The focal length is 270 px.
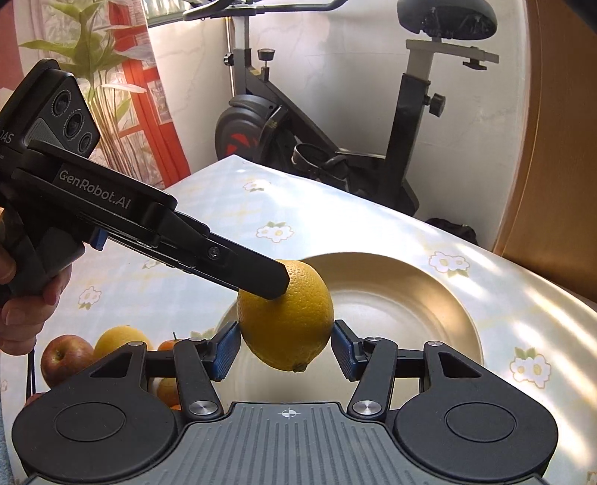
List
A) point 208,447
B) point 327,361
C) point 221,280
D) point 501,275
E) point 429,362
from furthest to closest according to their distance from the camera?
point 501,275 > point 327,361 > point 221,280 > point 429,362 > point 208,447

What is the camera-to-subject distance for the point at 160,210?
86 mm

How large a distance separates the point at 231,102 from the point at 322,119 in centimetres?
37.1

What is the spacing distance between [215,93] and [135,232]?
127.3 cm

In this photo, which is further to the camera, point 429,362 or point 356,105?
point 356,105

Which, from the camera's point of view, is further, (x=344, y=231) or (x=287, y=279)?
(x=344, y=231)

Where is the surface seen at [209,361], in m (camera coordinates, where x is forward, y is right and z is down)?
(0.089, -0.026, 0.034)

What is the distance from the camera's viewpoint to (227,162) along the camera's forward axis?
55.4 cm

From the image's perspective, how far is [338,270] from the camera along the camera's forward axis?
0.794 feet

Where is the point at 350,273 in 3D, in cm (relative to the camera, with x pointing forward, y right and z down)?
(23.9, 5.6, 1.0)

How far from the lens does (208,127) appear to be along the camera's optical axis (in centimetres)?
112.8

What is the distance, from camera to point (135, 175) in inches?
28.06

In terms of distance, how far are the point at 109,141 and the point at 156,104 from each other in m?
0.180

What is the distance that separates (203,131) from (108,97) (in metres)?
0.603

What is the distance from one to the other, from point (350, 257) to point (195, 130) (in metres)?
1.126

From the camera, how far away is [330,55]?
0.799 meters

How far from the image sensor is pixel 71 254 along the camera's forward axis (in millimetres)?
111

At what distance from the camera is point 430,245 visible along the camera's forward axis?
27.4 cm

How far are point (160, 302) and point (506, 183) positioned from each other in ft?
3.085

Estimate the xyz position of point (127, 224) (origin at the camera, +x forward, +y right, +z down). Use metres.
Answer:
(0.082, -0.053, -0.013)

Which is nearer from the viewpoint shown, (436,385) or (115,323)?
(436,385)

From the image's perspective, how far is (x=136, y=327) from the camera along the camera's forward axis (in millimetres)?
252

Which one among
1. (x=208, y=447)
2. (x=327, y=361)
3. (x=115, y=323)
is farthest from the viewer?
(x=115, y=323)
